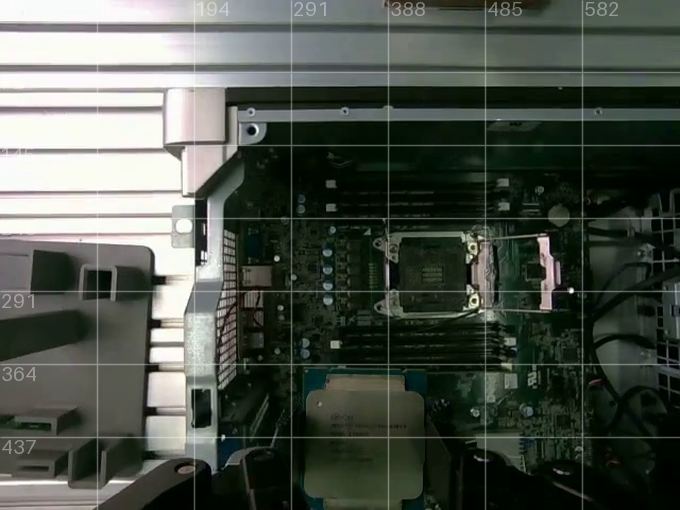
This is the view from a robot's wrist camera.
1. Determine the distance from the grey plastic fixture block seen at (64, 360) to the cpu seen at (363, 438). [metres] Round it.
0.34 meters
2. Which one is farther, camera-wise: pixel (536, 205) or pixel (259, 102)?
pixel (536, 205)
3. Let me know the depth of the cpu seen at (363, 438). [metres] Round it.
0.15 meters
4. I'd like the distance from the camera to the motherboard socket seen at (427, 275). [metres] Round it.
0.37 meters
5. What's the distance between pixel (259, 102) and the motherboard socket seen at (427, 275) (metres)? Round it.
0.21 meters
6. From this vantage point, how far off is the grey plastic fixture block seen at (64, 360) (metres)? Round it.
0.38 meters
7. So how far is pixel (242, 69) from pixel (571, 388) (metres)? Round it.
0.42 meters
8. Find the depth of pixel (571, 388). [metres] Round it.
0.37 meters
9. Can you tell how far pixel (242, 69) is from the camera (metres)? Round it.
0.39 meters
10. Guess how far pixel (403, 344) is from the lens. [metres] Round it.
0.37 meters
